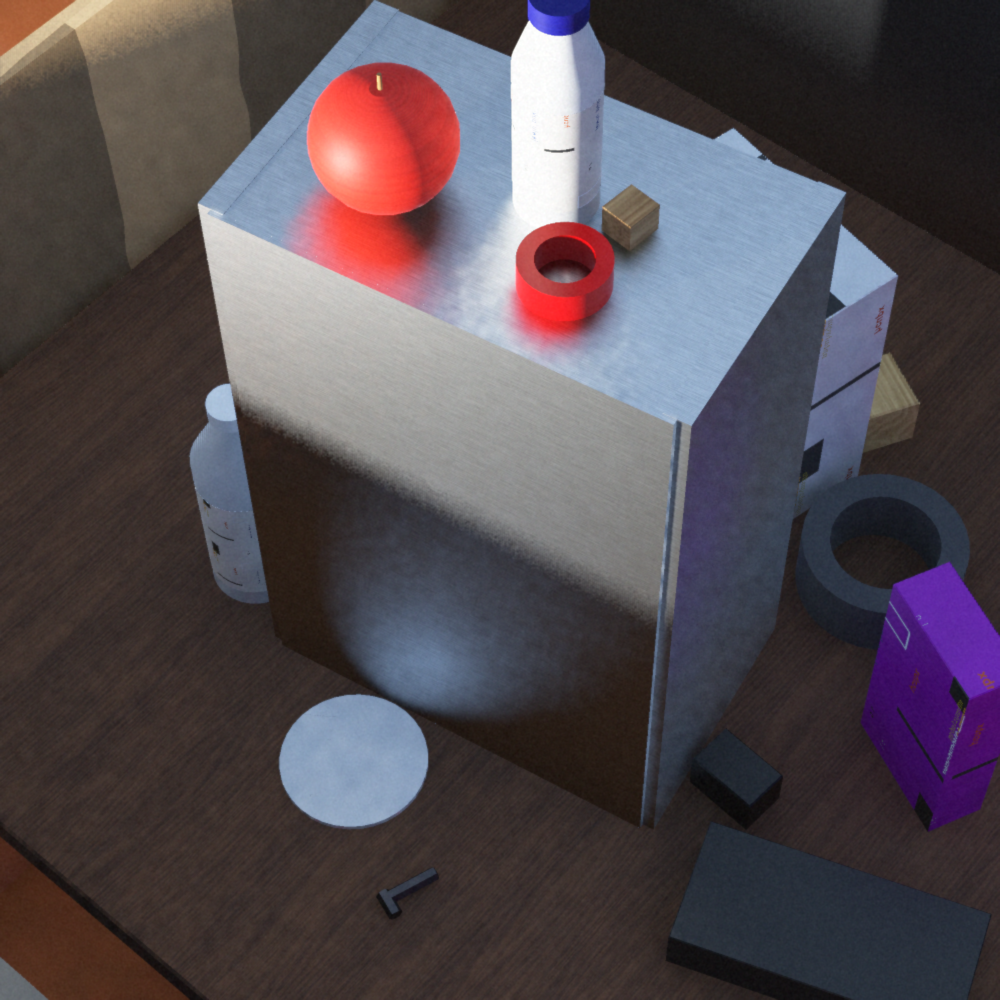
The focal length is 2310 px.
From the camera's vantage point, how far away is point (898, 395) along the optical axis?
165.9 cm

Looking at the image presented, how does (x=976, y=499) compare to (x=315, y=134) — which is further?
(x=976, y=499)

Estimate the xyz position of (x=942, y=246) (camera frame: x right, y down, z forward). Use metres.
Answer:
(0.344, -0.197, 1.796)

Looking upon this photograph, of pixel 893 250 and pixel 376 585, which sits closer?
pixel 376 585

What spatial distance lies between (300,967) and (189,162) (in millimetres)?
662

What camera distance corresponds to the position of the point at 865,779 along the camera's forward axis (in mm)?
1534

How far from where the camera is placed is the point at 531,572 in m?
1.336

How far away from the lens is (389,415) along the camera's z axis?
4.225ft

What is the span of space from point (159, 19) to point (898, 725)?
28.62 inches

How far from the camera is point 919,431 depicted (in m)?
1.695

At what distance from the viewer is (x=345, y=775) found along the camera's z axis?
1.536 m

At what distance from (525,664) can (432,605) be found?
6.8 cm

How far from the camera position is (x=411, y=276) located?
120.4cm

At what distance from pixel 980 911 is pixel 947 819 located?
0.277ft

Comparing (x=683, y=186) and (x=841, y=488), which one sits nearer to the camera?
(x=683, y=186)

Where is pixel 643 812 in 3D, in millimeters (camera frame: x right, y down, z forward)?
(93, 203, 1504)

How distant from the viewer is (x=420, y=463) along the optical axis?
1.310 meters
